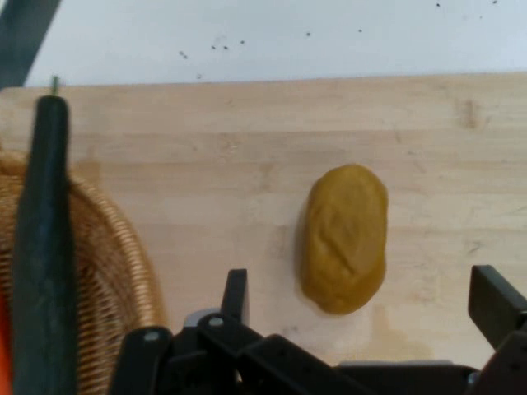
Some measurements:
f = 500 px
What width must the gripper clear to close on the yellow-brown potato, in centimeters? 5.0 cm
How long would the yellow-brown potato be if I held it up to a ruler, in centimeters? 9.5 cm
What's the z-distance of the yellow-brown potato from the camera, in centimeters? 29.9 cm
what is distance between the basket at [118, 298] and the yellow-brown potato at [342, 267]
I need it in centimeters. 14.1 cm
